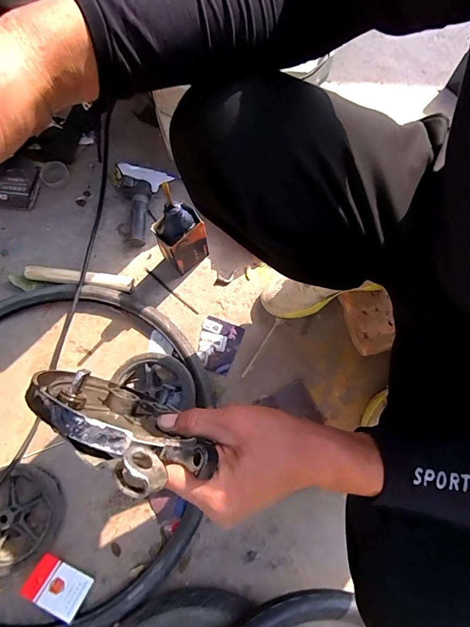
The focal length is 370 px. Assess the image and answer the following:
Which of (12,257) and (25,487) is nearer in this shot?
(25,487)

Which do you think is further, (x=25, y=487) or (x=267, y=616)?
(x=25, y=487)

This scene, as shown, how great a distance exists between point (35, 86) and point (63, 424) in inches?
7.48

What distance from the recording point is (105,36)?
8.42 inches

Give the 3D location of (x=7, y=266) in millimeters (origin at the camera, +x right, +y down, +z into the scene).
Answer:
(-471, -97, 757)

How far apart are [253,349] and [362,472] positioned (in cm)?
46.1

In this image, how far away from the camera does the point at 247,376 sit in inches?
27.62

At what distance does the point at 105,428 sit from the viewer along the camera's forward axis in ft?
0.723

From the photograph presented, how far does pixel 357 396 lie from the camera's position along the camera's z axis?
68.1 cm

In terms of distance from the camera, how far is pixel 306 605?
0.522m

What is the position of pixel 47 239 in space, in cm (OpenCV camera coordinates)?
(-40.4, -15.9, 78.6)

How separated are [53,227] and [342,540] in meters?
0.838

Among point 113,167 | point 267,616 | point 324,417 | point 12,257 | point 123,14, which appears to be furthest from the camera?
point 113,167

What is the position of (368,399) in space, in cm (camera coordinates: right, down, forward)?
(24.8, 16.0, 67.6)

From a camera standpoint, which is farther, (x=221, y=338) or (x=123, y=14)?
(x=221, y=338)

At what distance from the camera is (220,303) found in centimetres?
75.1

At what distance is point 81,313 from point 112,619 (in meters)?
0.516

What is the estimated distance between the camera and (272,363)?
2.331ft

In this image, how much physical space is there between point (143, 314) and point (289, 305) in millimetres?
282

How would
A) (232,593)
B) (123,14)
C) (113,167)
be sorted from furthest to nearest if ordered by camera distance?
1. (113,167)
2. (232,593)
3. (123,14)

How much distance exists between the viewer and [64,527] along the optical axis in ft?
1.980

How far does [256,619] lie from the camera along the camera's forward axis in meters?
0.504

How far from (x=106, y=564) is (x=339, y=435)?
1.775 feet
